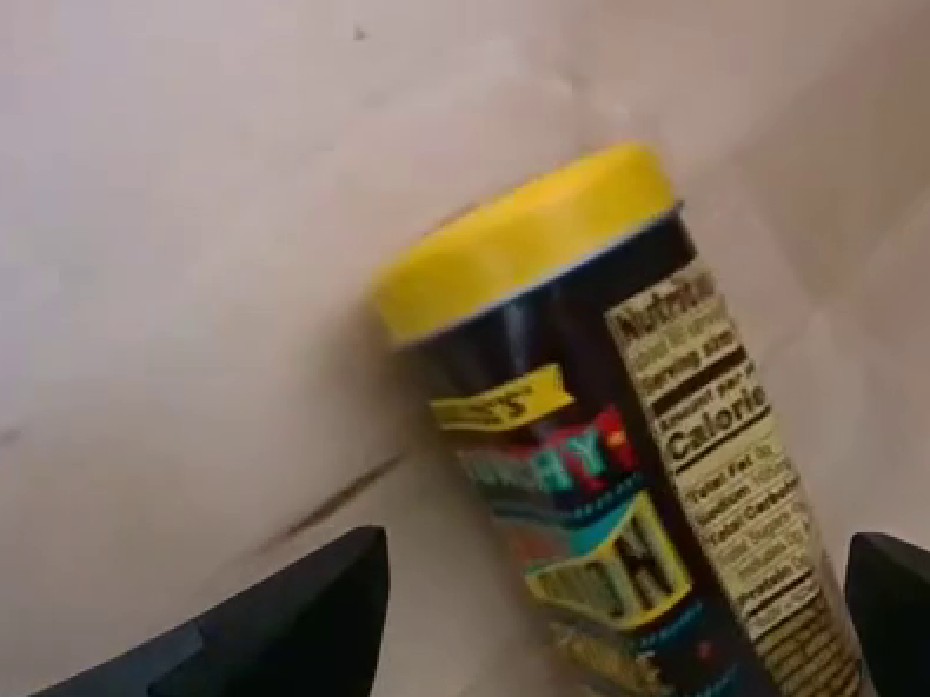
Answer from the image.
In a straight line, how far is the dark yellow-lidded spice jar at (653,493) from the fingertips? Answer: 0.5in, roughly.
